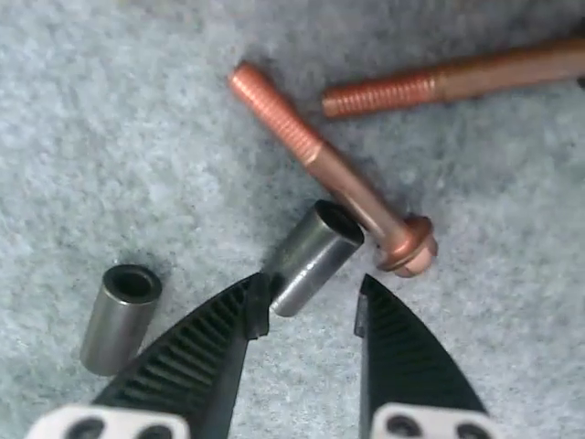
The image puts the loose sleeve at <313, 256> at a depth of 0.110m.
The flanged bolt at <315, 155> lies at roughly 0.109m from the camera.
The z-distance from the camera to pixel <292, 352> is 0.151m.
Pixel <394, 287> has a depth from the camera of 0.138m.
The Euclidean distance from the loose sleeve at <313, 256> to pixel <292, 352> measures 0.057m.
